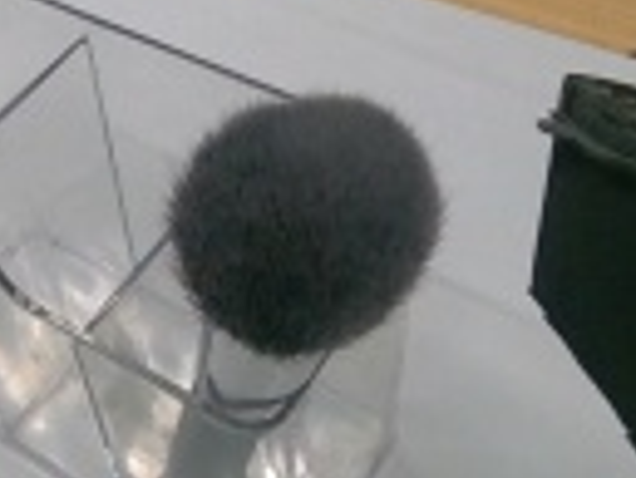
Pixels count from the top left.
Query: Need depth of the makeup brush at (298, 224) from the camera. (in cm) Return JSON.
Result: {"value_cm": 12.2}
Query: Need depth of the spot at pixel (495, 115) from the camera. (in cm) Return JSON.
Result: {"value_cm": 35.2}
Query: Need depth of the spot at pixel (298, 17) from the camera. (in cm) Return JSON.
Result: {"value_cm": 38.4}
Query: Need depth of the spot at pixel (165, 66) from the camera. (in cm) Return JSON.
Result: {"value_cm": 22.6}
